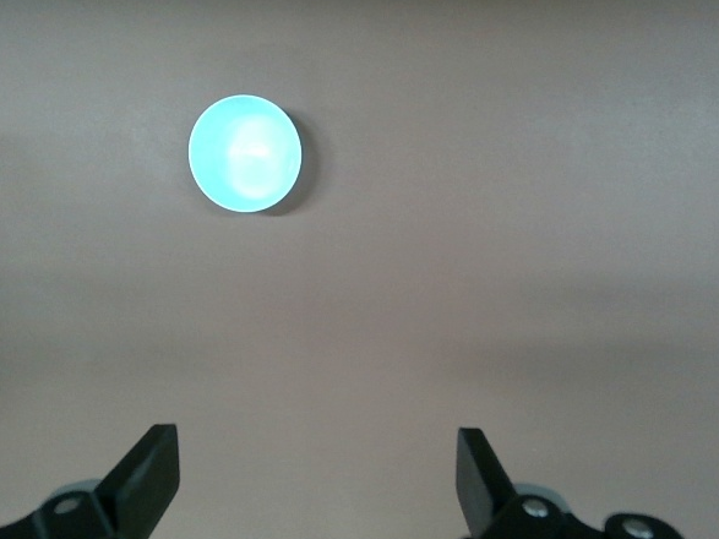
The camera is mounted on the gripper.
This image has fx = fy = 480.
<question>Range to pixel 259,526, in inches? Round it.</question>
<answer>24 inches</answer>
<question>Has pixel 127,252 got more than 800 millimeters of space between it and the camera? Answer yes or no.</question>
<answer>No</answer>
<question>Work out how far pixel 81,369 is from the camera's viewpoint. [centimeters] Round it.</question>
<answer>59 centimeters</answer>
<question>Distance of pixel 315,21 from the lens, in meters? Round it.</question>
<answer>0.51 meters</answer>
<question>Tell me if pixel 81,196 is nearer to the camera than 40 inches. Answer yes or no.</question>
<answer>Yes</answer>
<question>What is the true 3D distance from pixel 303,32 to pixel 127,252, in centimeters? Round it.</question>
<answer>33 centimeters</answer>
